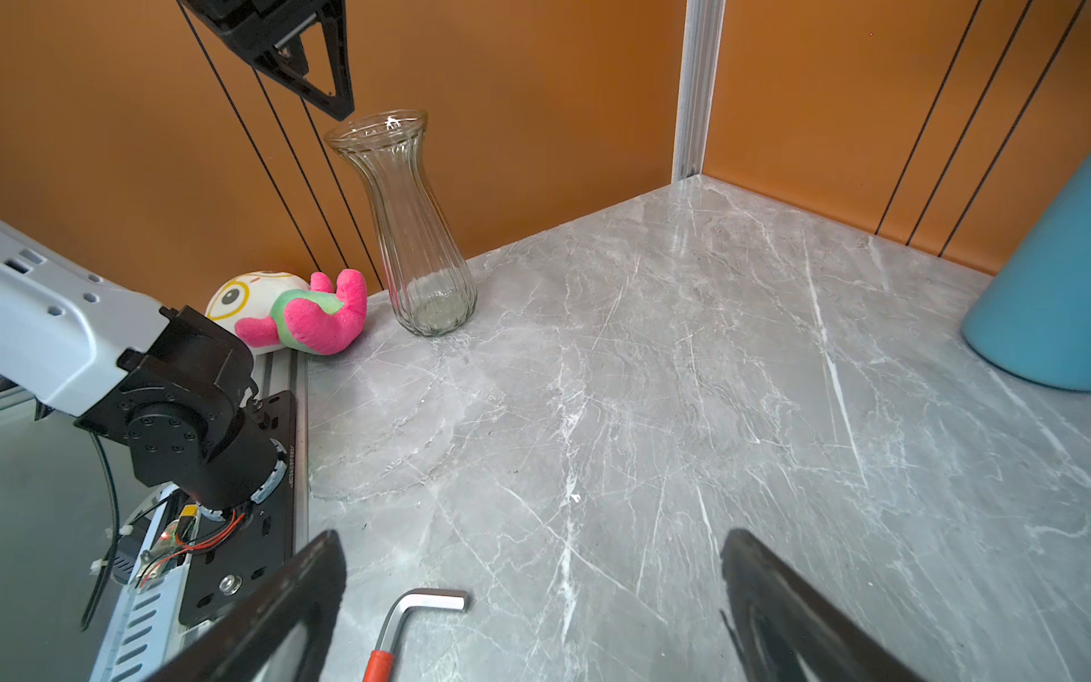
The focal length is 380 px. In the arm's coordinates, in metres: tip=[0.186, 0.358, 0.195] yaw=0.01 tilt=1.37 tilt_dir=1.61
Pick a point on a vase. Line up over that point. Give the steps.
Vase: pixel (380, 143)
Going straight down, the gripper lands: below the picture
Offset right in the picture: about -0.130 m
Offset up in the picture: about 0.325 m
Picture right, in the arm's axes = (cos(yaw), sin(yaw)) = (cos(0.01), sin(0.01)) = (1.000, 0.010)
Picture up, in the arm's axes = (-sin(yaw), cos(yaw)) = (-0.010, 1.000)
Move = offset right * picture right + offset up * picture up = -0.130 * (1.000, 0.010) + 0.325 * (-0.010, 1.000) = (-0.133, 0.324) m
Goal = tip + move = (0.186, 0.358) + (-0.133, 0.324) = (0.053, 0.682) m
Length of the move = sqrt((-0.133)^2 + 0.324^2) = 0.350 m
Lined up already (within 0.02 m)? 0.350 >= 0.02, so no
